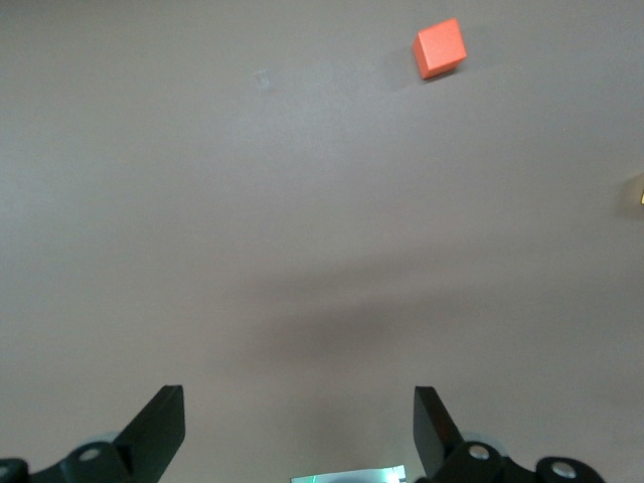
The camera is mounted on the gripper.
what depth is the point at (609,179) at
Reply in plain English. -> The camera is 54.5 cm from the point at (609,179).
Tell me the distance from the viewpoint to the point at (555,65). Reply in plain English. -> About 52.6 cm from the camera.
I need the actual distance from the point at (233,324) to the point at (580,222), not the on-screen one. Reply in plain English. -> About 53.8 cm, straight-line.
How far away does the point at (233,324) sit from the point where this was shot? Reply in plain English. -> Around 61.5 cm.
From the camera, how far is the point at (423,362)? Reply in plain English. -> 60.7 cm, roughly.
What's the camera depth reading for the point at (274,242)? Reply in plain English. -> Roughly 58.9 cm from the viewpoint.
